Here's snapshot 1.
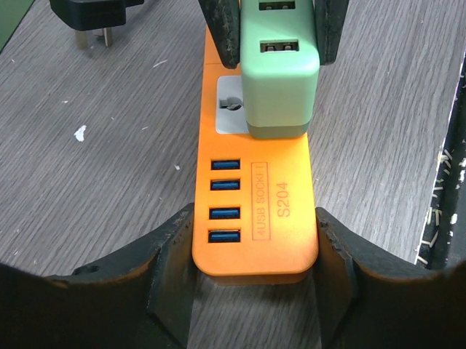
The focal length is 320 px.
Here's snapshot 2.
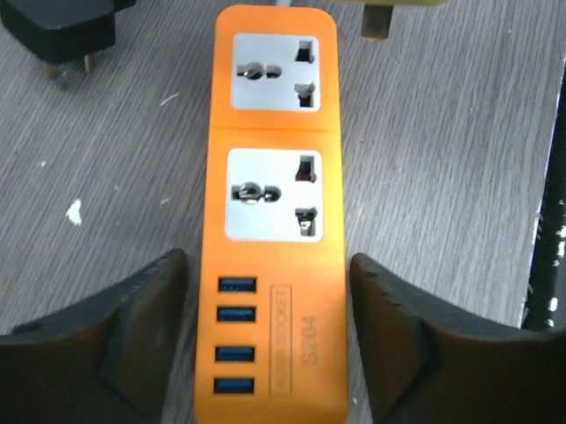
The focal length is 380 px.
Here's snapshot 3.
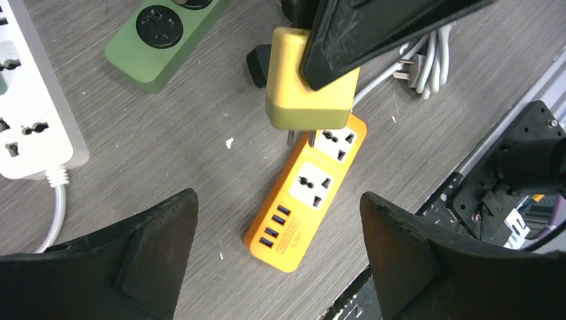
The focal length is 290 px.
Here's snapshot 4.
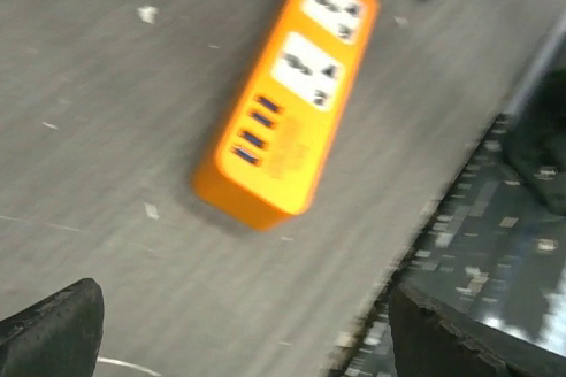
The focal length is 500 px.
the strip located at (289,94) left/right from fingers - 20 mm right
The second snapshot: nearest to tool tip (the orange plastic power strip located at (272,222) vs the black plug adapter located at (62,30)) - the orange plastic power strip
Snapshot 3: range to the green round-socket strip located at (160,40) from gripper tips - 176 mm
